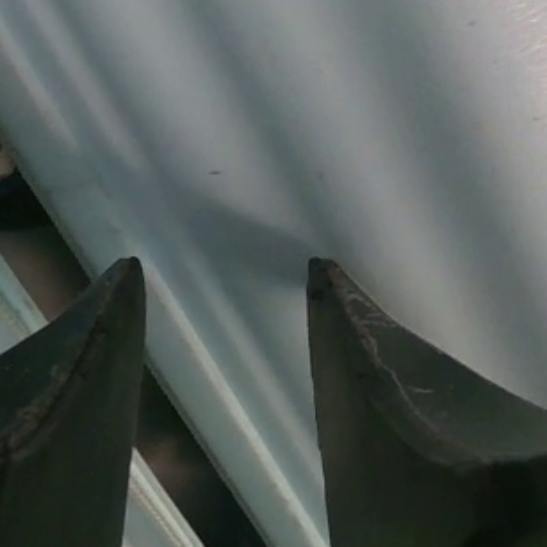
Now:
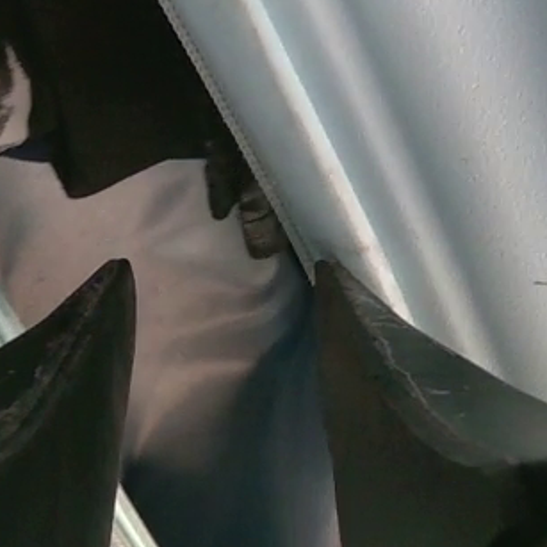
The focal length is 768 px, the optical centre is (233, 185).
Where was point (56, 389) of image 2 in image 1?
on the gripper
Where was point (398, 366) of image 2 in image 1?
on the gripper
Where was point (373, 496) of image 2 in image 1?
on the gripper
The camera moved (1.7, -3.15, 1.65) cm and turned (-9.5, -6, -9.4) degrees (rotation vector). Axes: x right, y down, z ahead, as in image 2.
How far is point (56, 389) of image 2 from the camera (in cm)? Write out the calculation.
Same point in image 1: it moves with the camera, so can't triangulate
Estimated depth ~ 8.6 cm
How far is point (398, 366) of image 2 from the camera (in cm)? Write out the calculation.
Same point in image 1: it moves with the camera, so can't triangulate
Estimated depth ~ 9.1 cm
